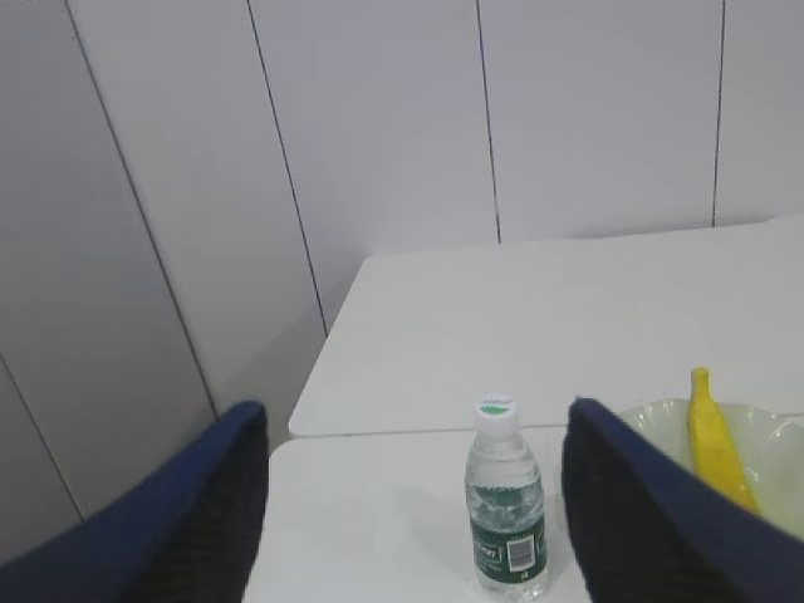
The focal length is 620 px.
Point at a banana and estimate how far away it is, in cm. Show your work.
Position in the image: (719, 434)
Endpoints: (693, 453), (733, 438)
Size in pixels = sqrt((733 - 693)^2 + (453 - 438)^2) = 43 px
Real size ≈ 4.0 cm
Distance = focal length * real size / size in pixels = 620 * 4.0 / 43 = 57.7 cm
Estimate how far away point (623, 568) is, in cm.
9.0
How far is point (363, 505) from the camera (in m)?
0.623
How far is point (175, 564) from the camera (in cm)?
7.9
